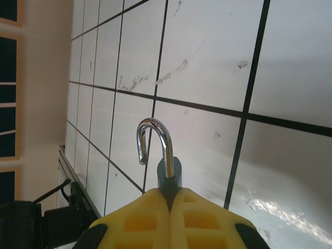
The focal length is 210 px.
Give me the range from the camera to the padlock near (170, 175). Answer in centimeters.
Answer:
8.8 centimeters
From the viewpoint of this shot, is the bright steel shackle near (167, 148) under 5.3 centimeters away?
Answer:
no
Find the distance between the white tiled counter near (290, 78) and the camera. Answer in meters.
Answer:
0.102 meters
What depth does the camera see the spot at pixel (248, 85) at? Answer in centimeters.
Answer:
12.0 centimeters
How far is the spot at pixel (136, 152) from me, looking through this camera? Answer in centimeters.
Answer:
23.1 centimeters
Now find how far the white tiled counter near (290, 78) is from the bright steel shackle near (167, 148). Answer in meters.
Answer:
0.073 meters
